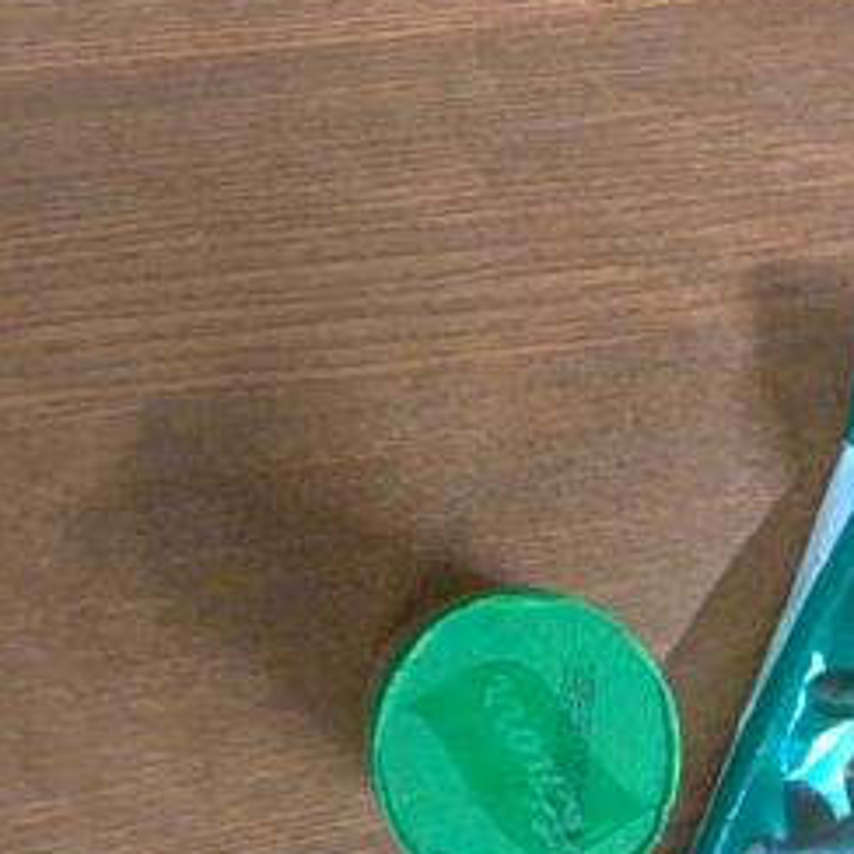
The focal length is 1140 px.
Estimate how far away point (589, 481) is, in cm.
33.4
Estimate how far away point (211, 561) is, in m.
0.32
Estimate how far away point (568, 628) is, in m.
0.24
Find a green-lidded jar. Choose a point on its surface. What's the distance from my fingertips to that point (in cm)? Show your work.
Where the fingertips would meet: pixel (464, 817), depth ≈ 9.5 cm
Green-lidded jar: pixel (526, 754), depth ≈ 24.3 cm
Ahead = object depth - fingertip depth = 24.3 - 9.5 = 14.8 cm
Right of the fingertips ≈ 1.2 cm
Down from the fingertips ≈ 3.9 cm
Total distance = √(ahead² + right² + down²) = √(14.8² + 1.2² + 3.9²) = 15.4 cm
